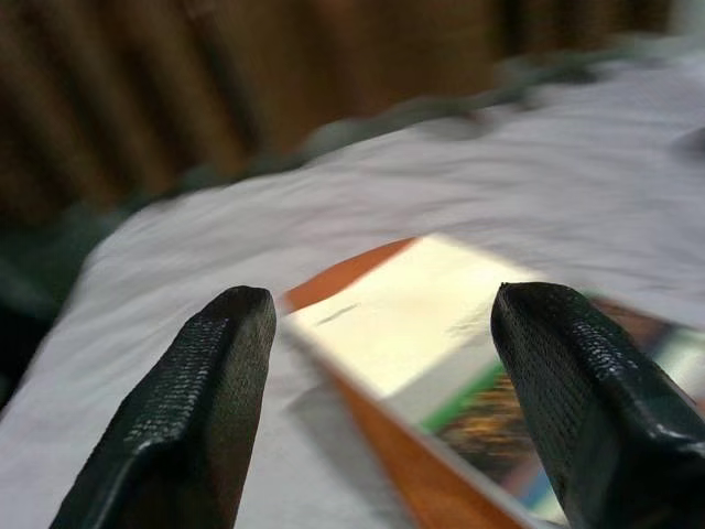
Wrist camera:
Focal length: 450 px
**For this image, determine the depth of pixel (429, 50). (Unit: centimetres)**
roughly 84.3 centimeters

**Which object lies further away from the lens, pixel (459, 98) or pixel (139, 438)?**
pixel (459, 98)

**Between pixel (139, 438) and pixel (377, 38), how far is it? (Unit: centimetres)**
roughly 95.6 centimeters

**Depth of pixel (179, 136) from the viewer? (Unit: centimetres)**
roughly 87.8 centimeters

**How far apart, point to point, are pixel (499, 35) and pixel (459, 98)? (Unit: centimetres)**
roughly 15.6 centimeters

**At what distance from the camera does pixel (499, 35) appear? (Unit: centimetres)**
roughly 89.7 centimeters

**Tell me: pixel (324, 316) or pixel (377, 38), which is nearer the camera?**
pixel (324, 316)

